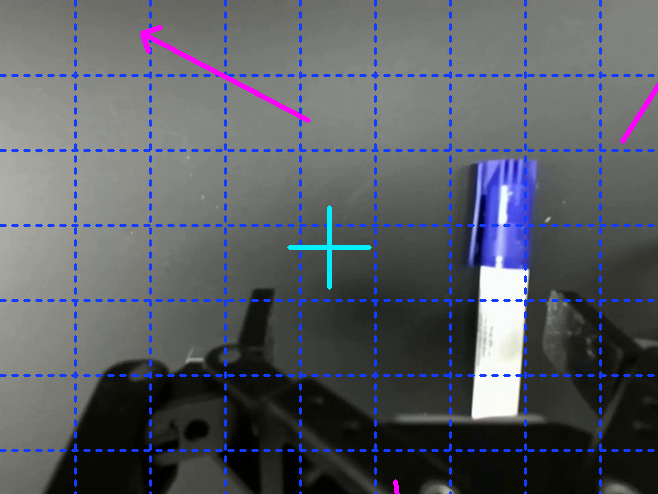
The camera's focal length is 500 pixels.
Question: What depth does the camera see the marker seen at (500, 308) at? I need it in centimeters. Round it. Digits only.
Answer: 18

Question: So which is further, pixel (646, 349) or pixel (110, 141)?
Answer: pixel (110, 141)

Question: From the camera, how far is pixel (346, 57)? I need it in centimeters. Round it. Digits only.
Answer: 18

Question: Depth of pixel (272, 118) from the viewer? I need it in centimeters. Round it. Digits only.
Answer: 18

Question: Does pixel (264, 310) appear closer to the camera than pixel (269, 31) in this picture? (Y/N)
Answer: Y

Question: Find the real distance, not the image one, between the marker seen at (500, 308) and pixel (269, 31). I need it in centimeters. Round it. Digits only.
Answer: 13

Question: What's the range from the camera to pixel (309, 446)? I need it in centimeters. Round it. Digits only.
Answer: 8

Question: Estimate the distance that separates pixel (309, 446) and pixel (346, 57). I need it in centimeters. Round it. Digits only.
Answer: 14

